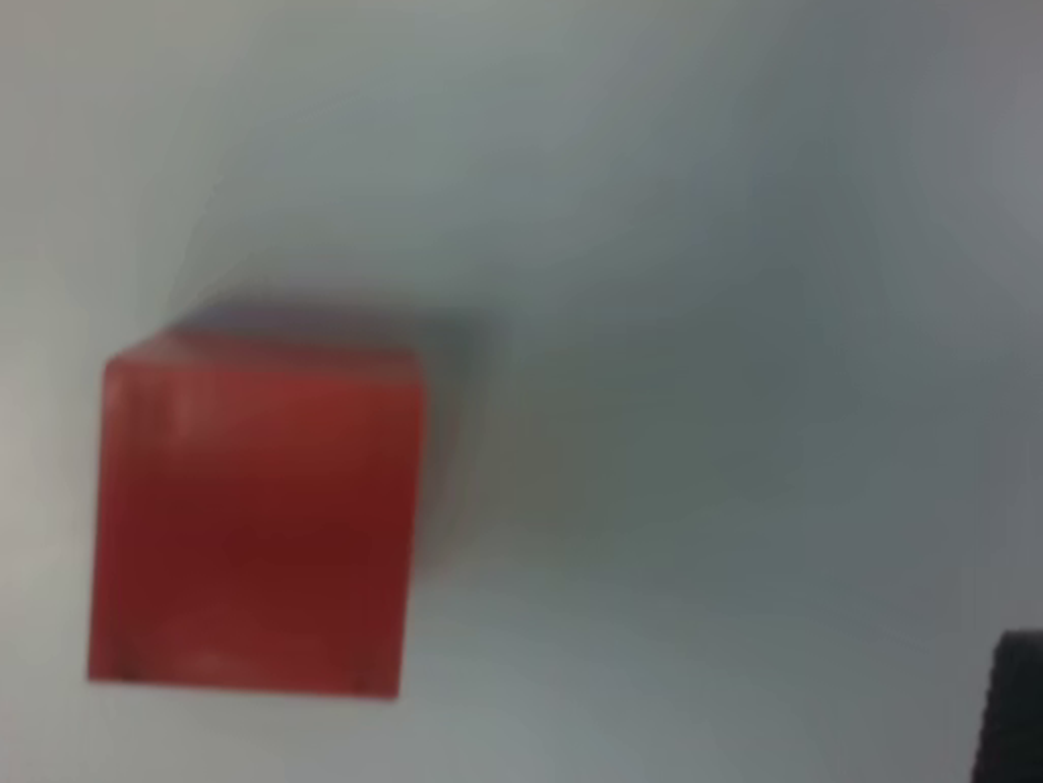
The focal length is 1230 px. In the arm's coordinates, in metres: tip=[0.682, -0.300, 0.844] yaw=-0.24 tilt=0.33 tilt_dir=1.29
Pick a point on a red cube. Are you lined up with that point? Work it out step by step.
Red cube: pixel (259, 464)
Where the gripper would land: (424, 624)
Gap right in the image ≈ -0.020 m
Gap up in the image ≈ 0.020 m
Image right, in the arm's axes = (cos(yaw), sin(yaw)) = (cos(-0.24), sin(-0.24)) = (0.971, -0.238)
Image up, in the arm's axes = (-sin(yaw), cos(yaw)) = (0.238, 0.971)
Move = gap right × image right + gap up × image up = -0.020 × (0.971, -0.238) + 0.020 × (0.238, 0.971) = (-0.015, 0.024) m
New position = tip + move = (0.682, -0.300) + (-0.015, 0.024) = (0.667, -0.276) m
Distance to move = √((-0.015)² + 0.024²) = 0.028 m
Lined up (within 0.02 m)? 0.028 ≥ 0.02, so no
